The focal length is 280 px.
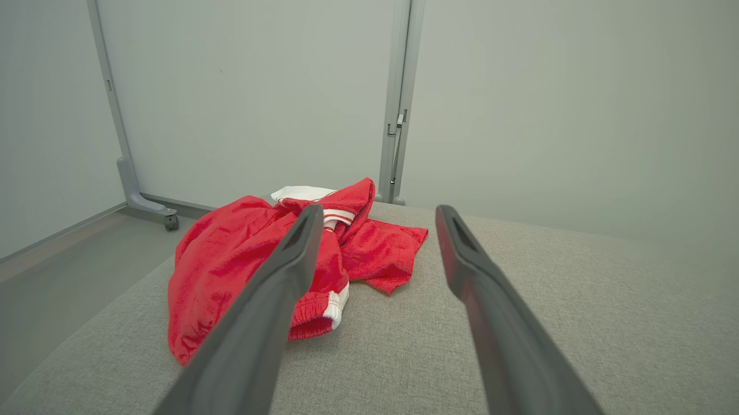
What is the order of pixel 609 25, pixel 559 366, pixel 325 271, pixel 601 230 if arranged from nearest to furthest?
pixel 559 366, pixel 325 271, pixel 609 25, pixel 601 230

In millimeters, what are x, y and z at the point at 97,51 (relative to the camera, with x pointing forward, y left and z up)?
(780, 796, 435)

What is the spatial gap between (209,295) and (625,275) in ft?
1.573

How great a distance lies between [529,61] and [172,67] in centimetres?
93.9

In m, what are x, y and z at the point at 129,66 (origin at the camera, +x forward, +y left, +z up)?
(0.815, 0.721, 0.401)

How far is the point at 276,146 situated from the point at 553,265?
0.726 m

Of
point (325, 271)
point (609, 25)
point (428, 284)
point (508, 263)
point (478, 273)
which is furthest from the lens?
point (609, 25)

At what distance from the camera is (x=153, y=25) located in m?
0.751

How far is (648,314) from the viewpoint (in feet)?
0.953

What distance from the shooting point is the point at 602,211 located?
0.695 metres

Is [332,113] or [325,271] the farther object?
[332,113]

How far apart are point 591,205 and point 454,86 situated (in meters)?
0.457

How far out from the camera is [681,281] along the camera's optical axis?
357 millimetres

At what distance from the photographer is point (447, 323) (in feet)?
0.873

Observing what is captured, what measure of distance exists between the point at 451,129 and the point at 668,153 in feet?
1.615

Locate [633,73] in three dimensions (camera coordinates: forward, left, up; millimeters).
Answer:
(574, -566, 270)

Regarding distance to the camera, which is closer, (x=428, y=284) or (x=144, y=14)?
(x=428, y=284)

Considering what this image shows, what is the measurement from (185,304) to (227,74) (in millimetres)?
726

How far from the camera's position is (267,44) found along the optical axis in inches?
28.06

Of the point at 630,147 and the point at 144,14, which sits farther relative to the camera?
the point at 144,14

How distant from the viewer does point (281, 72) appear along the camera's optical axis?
73.4cm

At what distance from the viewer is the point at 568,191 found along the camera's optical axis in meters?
0.697

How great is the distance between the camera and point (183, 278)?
25.7 centimetres
